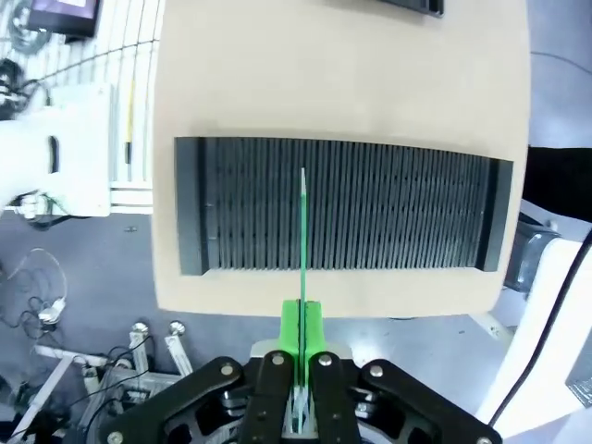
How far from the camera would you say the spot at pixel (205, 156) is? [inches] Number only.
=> 15.8
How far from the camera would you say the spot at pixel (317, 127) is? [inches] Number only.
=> 16.9
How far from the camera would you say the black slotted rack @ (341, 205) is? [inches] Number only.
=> 17.3
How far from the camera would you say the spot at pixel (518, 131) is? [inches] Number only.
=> 17.9
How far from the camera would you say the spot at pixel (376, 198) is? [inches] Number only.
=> 17.3
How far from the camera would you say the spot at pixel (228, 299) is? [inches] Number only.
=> 18.9
